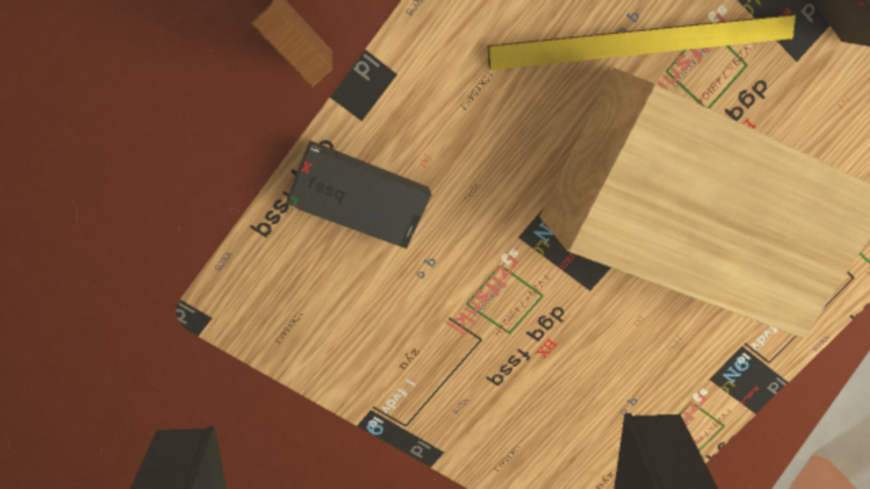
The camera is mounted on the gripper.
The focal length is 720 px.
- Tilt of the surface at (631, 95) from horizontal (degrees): 90
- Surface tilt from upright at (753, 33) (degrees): 90
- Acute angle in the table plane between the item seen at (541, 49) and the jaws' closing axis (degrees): 4
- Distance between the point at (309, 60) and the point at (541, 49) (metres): 0.146
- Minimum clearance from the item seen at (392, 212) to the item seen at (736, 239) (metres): 0.075
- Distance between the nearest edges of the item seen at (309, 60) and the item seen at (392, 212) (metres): 0.042
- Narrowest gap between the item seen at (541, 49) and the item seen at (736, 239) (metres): 0.007
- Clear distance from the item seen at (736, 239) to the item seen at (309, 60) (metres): 0.158
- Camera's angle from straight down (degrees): 23
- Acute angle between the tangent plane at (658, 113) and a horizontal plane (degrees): 0
